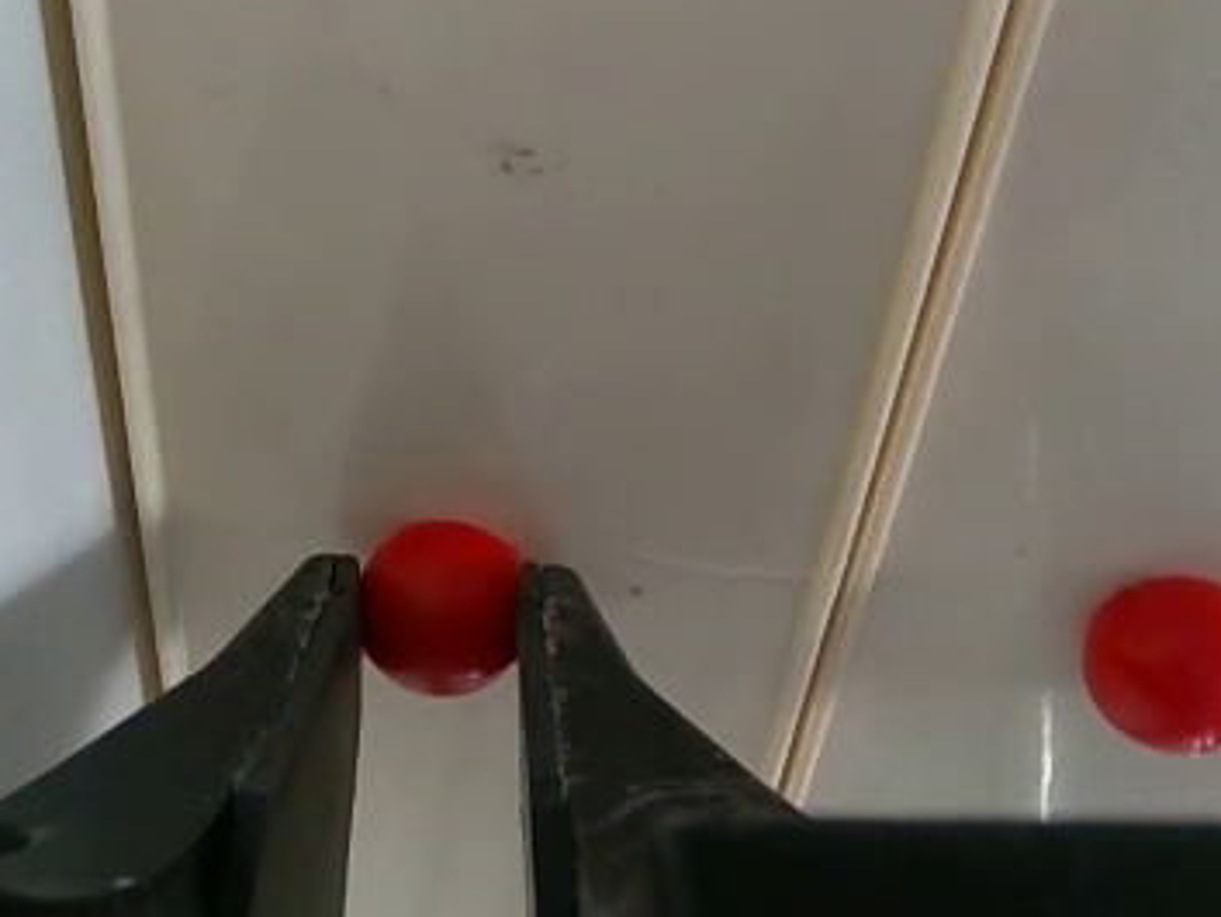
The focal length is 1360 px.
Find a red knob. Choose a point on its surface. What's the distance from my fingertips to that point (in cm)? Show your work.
Where the fingertips would meet: at (440, 592), depth ≈ 14.9 cm
Red knob: at (1181, 659), depth ≈ 13.2 cm
Ahead = object depth - fingertip depth = 13.2 - 14.9 = -1.7 cm
Right of the fingertips ≈ 7.3 cm
Down from the fingertips ≈ 0.5 cm
Straight-line distance = √(ahead² + right² + down²) = √((-1.7)² + 7.3² + 0.5²) = 7.5 cm
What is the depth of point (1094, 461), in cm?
12.7
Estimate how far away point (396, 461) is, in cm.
14.2
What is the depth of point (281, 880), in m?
0.099
